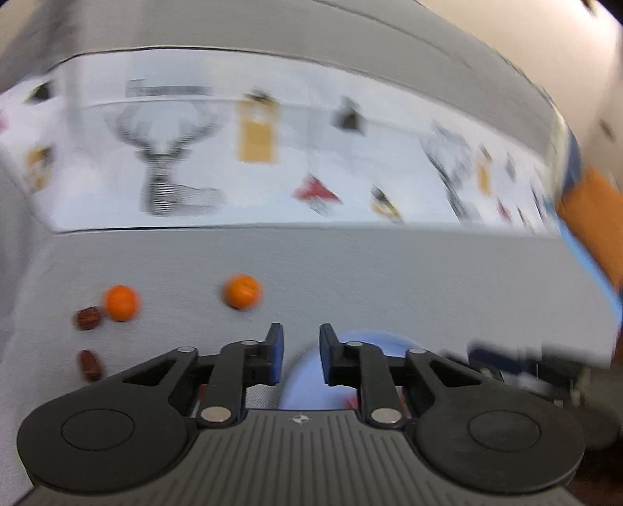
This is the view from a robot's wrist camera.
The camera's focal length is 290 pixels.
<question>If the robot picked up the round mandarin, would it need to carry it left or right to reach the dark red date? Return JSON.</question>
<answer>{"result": "left"}</answer>
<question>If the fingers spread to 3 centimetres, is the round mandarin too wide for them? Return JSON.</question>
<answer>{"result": true}</answer>
